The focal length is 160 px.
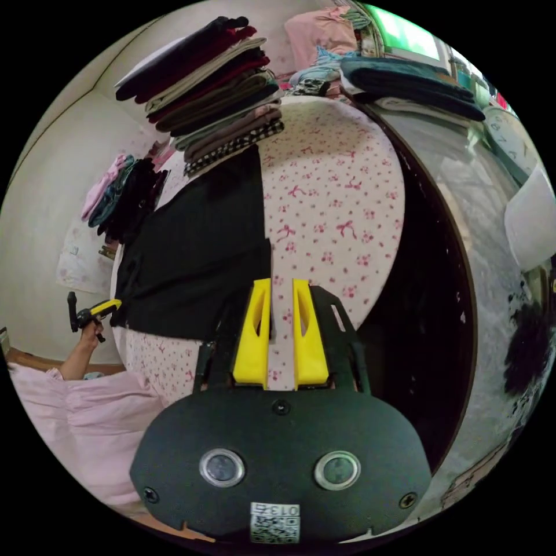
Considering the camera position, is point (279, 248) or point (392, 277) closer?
point (392, 277)

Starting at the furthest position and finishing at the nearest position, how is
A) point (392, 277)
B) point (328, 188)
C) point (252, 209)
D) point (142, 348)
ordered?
point (142, 348), point (252, 209), point (328, 188), point (392, 277)

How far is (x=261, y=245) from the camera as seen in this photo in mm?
284

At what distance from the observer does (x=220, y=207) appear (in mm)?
367

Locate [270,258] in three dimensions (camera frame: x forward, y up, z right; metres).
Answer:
(0.269, 0.039, -0.010)

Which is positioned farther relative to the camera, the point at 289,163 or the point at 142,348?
the point at 142,348

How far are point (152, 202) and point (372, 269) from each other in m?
0.875

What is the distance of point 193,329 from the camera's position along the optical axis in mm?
307

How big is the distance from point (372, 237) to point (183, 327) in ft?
1.330

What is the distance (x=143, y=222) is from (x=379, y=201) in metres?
0.875

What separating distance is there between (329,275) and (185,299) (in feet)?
1.015

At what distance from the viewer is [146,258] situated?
486 millimetres

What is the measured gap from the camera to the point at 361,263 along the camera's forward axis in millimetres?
215

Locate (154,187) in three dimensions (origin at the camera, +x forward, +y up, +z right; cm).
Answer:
(58.0, 45.8, -59.3)

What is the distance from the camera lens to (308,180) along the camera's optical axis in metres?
0.286

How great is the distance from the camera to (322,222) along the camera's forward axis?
0.832 ft

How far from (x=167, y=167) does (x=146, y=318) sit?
0.975 m

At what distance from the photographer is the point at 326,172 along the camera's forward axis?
275mm

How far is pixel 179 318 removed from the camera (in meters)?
0.333

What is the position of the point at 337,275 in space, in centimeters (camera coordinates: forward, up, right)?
(22.5, 0.9, 8.9)

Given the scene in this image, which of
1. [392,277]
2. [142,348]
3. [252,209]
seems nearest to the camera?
[392,277]

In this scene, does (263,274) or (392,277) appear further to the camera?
(263,274)

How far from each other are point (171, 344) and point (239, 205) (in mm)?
369
